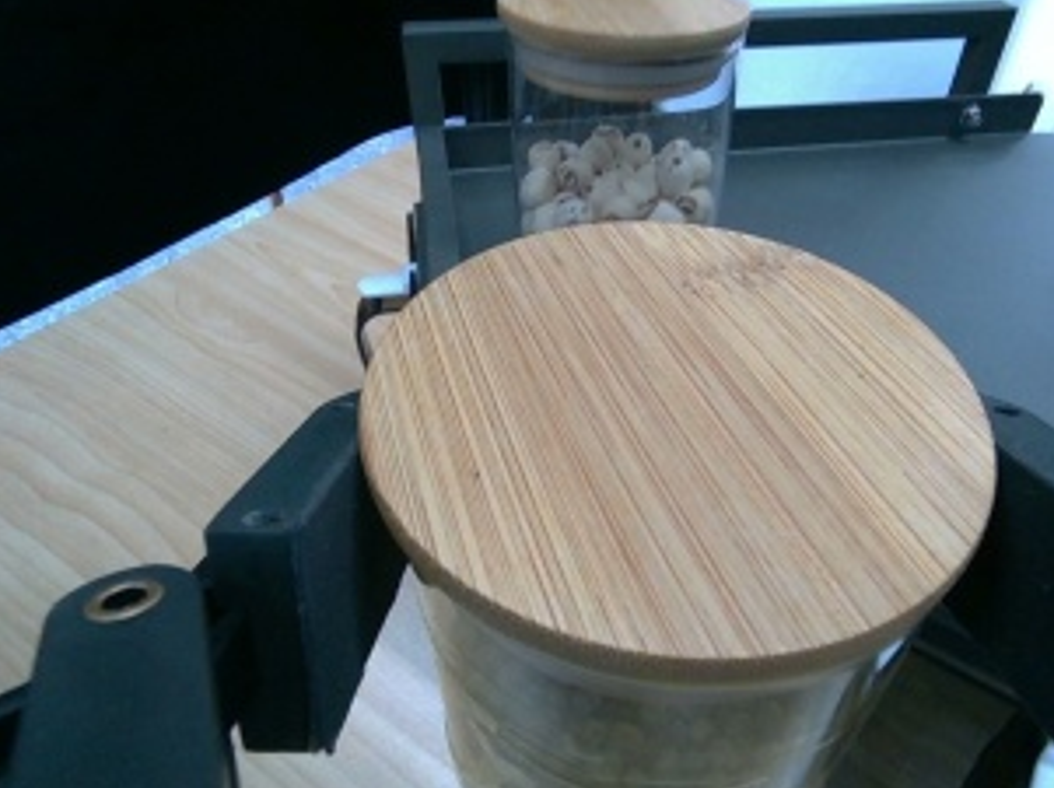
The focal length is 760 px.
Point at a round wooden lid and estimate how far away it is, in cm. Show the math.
Pixel: (614, 15)
Edge pixels: (502, 17), (747, 17)
Apparent span = 747 - 502 = 245 px
Physical span: about 6.1 cm
Depth = focal length * physical span / apparent span = 760 * 6.1 / 245 = 18.9 cm
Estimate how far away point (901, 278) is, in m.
0.26
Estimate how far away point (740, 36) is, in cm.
19.3
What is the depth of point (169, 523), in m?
0.33
